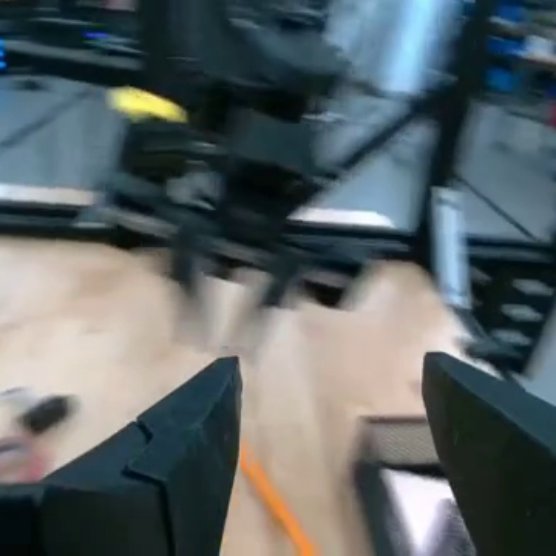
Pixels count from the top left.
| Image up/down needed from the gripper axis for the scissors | Down. |
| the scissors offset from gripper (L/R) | 19.1 cm to the left. |
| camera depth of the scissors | 32.3 cm. |
